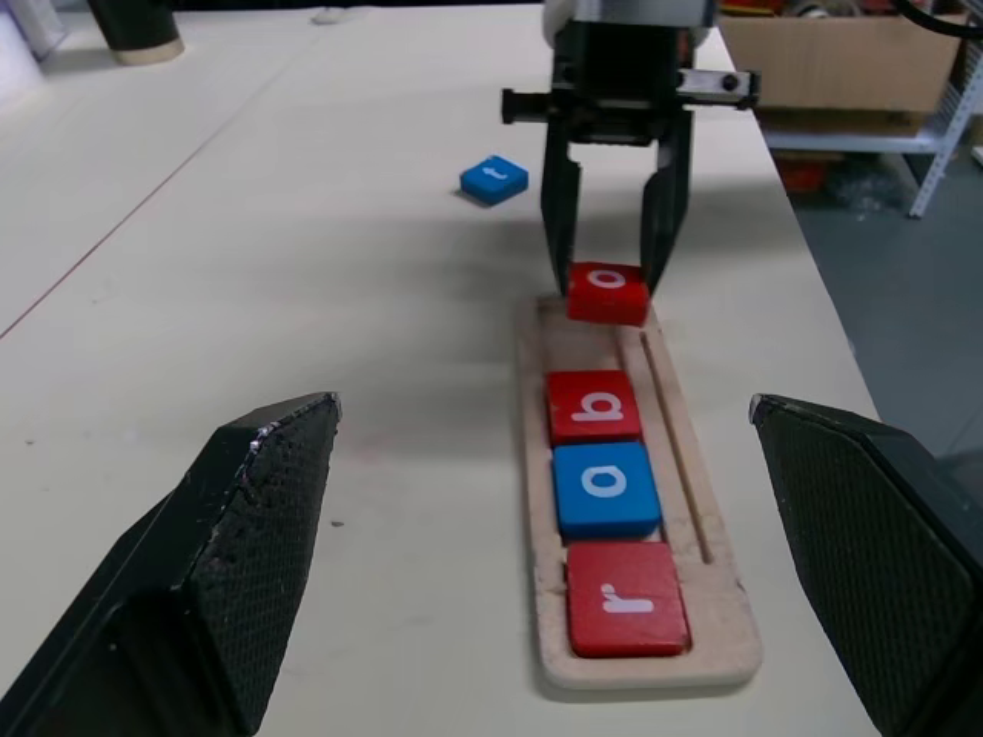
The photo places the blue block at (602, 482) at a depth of 19.6 centimetres.
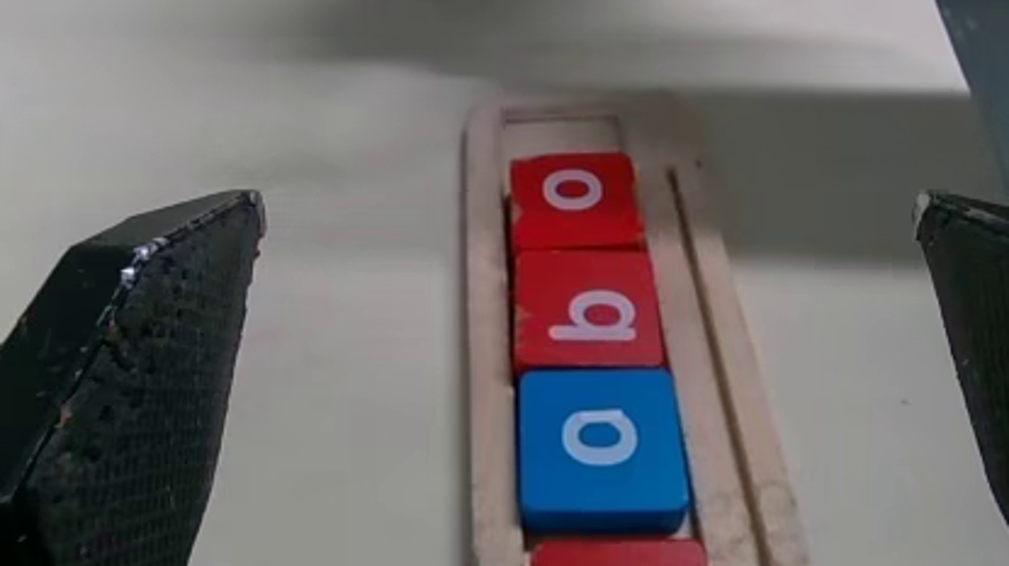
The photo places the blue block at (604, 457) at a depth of 18.1 centimetres.
